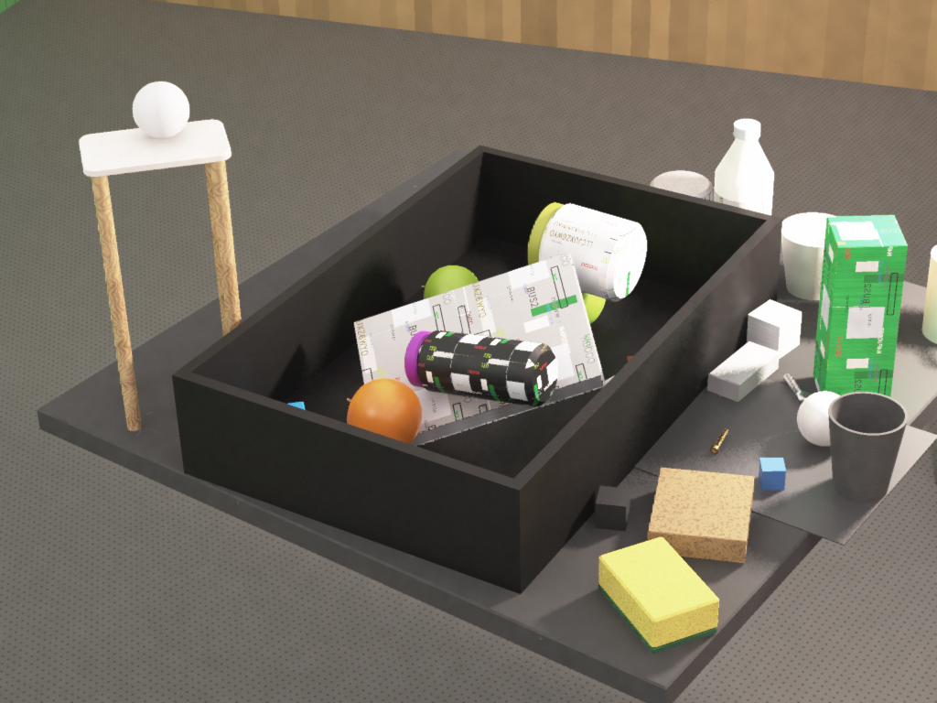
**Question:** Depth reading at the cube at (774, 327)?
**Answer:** Approximately 2.10m

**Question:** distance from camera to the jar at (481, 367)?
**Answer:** Approximately 1.88m

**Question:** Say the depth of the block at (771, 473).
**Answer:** Approximately 1.89m

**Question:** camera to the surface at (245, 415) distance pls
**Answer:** Approximately 1.86m

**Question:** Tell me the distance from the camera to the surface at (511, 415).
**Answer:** Approximately 1.94m

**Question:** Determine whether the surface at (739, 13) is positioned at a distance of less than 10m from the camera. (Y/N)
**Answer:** Y

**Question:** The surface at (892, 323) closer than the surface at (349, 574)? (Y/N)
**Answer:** Y

